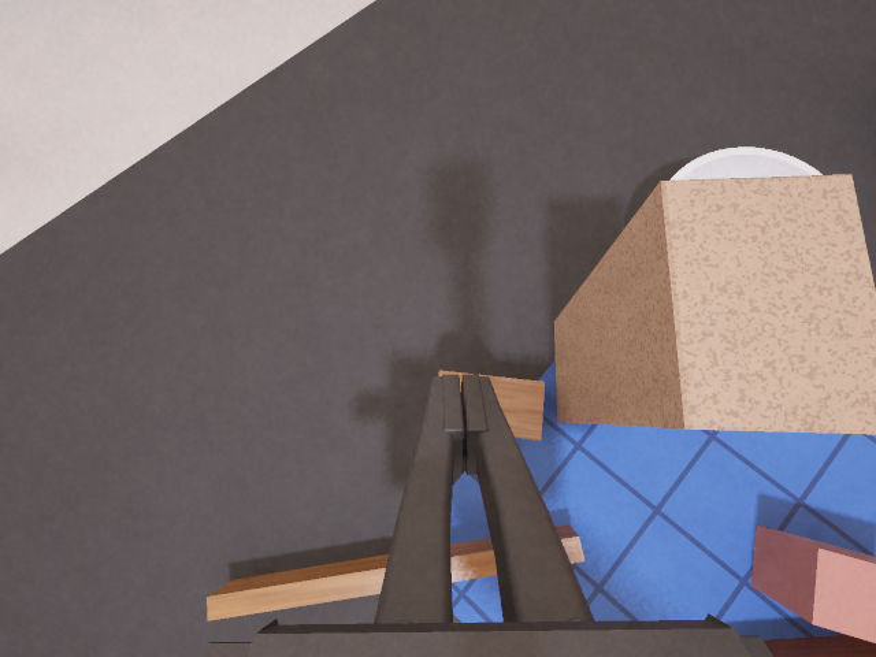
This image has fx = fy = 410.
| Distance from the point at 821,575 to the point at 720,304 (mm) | 169 |
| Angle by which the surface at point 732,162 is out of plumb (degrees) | 14 |
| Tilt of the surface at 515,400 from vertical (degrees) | 90 |
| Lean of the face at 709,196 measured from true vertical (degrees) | 90 |
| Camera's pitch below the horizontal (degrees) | 76 |
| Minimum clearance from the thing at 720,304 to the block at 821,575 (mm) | 76 |
